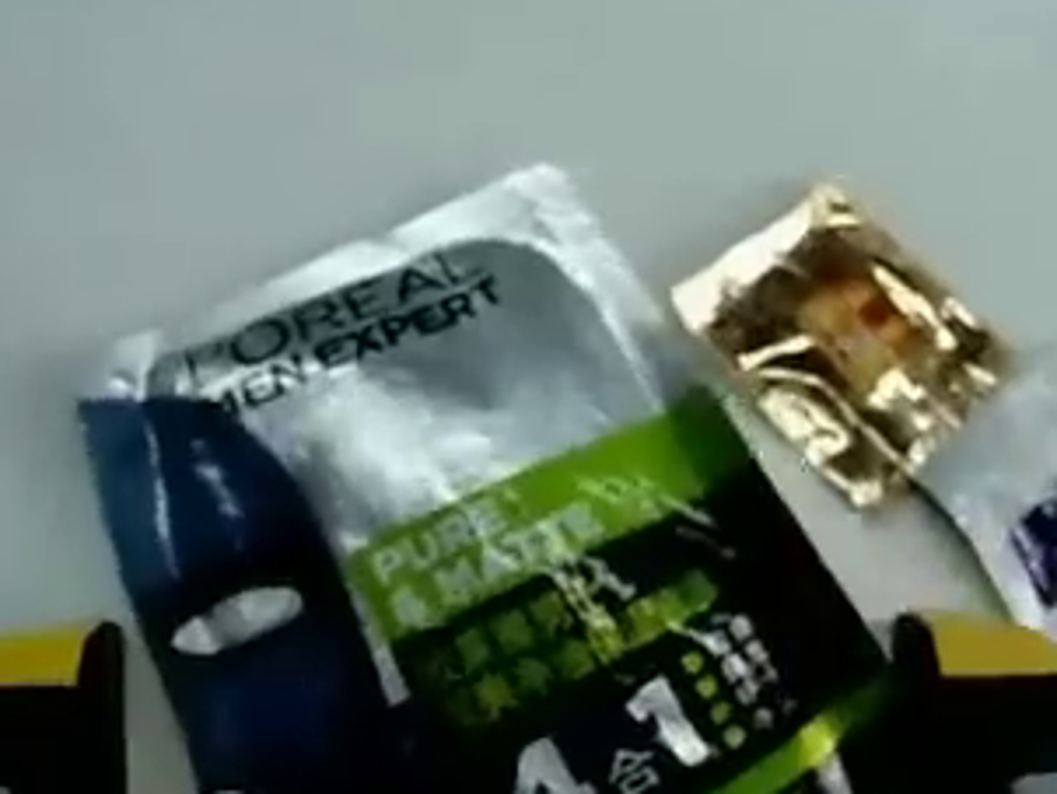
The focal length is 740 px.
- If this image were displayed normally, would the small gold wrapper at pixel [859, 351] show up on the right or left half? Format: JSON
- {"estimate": "right"}
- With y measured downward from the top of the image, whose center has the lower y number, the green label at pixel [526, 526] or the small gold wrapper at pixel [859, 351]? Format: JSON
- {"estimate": "the small gold wrapper"}
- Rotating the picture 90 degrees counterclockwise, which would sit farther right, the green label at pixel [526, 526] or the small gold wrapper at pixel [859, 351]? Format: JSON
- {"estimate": "the green label"}
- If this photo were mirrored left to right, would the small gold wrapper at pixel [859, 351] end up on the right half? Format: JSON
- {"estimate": "no"}
